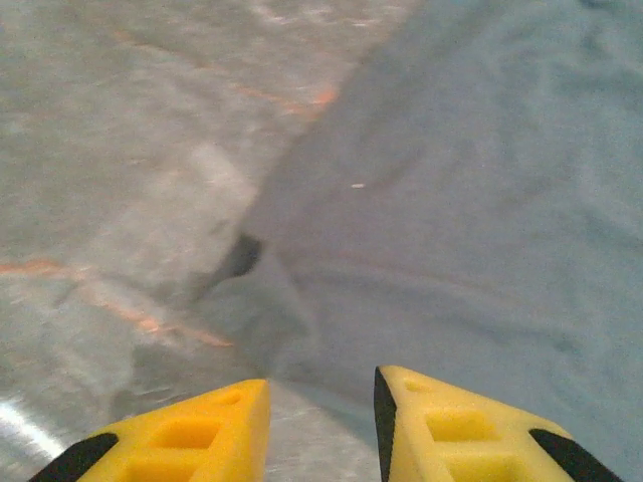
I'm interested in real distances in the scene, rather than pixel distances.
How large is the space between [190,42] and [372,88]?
0.101m

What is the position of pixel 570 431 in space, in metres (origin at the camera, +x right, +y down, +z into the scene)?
(0.153, 0.115, 0.237)

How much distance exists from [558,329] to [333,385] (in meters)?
0.150

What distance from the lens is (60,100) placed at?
17.9cm

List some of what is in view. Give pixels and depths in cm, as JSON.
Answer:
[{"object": "t-shirt", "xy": [482, 231], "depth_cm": 23.7}, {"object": "counter", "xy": [121, 150], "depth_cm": 18.4}]

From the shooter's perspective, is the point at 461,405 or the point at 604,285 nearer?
the point at 461,405

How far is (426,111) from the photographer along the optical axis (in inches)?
9.32

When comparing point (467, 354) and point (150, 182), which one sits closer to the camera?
point (150, 182)

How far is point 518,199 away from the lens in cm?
24.9

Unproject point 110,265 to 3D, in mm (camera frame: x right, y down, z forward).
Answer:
(-93, 11, 176)

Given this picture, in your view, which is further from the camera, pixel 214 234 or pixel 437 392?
pixel 214 234

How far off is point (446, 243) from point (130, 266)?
0.168 metres

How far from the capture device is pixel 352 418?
0.199 meters

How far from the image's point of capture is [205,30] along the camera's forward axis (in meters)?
0.203

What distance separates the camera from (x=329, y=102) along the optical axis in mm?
219

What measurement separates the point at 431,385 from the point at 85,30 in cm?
21.4

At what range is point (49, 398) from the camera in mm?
163

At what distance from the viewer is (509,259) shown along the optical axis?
24.0cm
